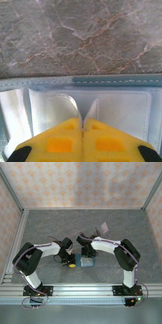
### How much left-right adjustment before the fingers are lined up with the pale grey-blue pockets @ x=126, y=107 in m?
0.023 to the right

